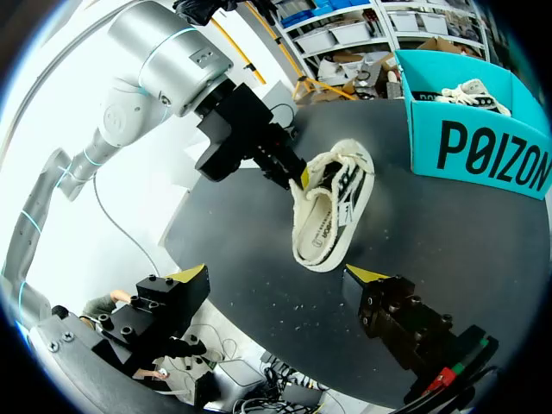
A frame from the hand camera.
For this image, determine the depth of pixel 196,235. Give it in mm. Somewhere near 537mm.
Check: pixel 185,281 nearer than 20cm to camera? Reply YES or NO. YES
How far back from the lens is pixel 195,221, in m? Somewhere near 0.581m.
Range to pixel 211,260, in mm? I'd estimate 437mm.
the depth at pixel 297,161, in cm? Roughly 26.0cm.
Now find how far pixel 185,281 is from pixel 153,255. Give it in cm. They're about 174.3cm apart.
